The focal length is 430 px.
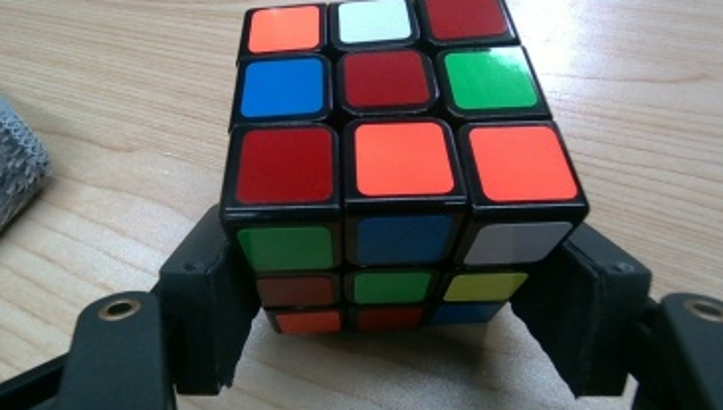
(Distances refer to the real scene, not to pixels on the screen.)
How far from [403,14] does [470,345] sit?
0.260 feet

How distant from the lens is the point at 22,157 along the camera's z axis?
0.13 m

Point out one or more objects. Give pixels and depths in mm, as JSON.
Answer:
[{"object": "scrambled puzzle cube", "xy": [395, 149], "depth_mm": 64}]

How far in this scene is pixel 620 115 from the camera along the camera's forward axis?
0.15m

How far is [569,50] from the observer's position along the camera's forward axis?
0.17 m

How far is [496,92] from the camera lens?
7.1 cm

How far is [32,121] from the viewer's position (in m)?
0.15

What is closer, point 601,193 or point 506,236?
point 506,236

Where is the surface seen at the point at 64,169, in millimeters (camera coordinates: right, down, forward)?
(-100, -12, 141)

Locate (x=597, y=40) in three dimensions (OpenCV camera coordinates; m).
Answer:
(0.093, -0.065, 0.172)

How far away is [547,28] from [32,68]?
21.0 centimetres

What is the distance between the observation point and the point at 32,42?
17.7 cm

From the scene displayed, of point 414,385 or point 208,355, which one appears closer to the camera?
point 208,355

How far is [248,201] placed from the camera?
0.06 metres

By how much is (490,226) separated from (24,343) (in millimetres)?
122

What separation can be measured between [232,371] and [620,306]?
0.06 metres

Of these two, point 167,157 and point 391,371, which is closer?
point 391,371

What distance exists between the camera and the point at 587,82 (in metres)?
0.16
